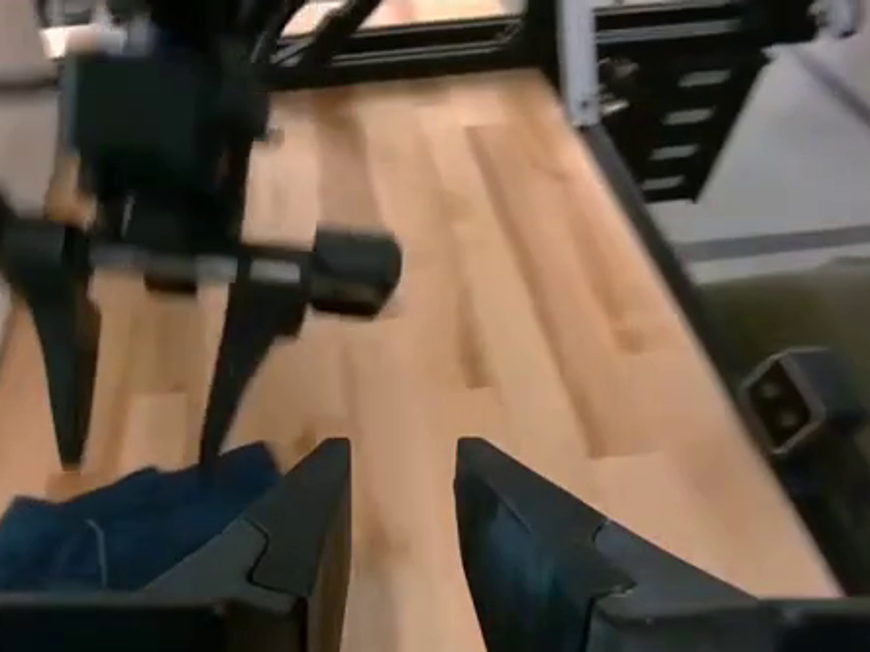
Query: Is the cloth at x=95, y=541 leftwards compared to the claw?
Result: Yep.
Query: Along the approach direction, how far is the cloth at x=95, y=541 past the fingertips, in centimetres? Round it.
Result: 15
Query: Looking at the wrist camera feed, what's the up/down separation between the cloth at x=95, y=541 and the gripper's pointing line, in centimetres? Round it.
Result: down by 12
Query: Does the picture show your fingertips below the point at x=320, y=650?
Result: Nope.
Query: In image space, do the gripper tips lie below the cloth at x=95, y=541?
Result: Nope.
